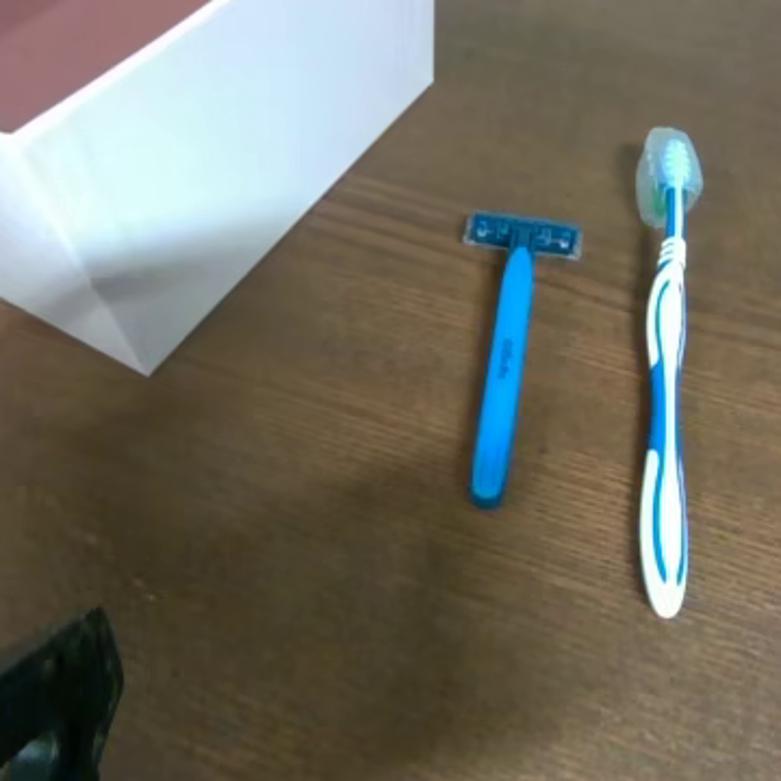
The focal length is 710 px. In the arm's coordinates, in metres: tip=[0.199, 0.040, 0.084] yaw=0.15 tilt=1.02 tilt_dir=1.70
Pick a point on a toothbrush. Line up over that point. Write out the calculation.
Toothbrush: pixel (667, 176)
Going straight down, the gripper lands at: (438, 745)
Gap right in the image ≈ 0.080 m
Gap up in the image ≈ 0.189 m
Image right, in the arm's axes = (cos(yaw), sin(yaw)) = (cos(0.15), sin(0.15)) = (0.989, 0.149)
Image up, in the arm's axes = (-sin(yaw), cos(yaw)) = (-0.149, 0.989)
Move = gap right × image right + gap up × image up = 0.080 × (0.989, 0.149) + 0.189 × (-0.149, 0.989) = (0.051, 0.199) m
New position = tip + move = (0.199, 0.040) + (0.051, 0.199) = (0.250, 0.239) m
Distance to move = √(0.051² + 0.199²) = 0.205 m
Already lined up (within 0.02 m)? 0.205 ≥ 0.02, so no
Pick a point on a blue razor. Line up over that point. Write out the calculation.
Blue razor: pixel (532, 237)
Going straight down, the gripper lands at: (438, 745)
Gap right in the image ≈ 0.030 m
Gap up in the image ≈ 0.168 m
Image right, in the arm's axes = (cos(yaw), sin(yaw)) = (cos(0.15), sin(0.15)) = (0.989, 0.149)
Image up, in the arm's axes = (-sin(yaw), cos(yaw)) = (-0.149, 0.989)
Move = gap right × image right + gap up × image up = 0.030 × (0.989, 0.149) + 0.168 × (-0.149, 0.989) = (0.005, 0.171) m
New position = tip + move = (0.199, 0.040) + (0.005, 0.171) = (0.204, 0.211) m
Distance to move = √(0.005² + 0.171²) = 0.171 m
Already lined up (within 0.02 m)? 0.171 ≥ 0.02, so no
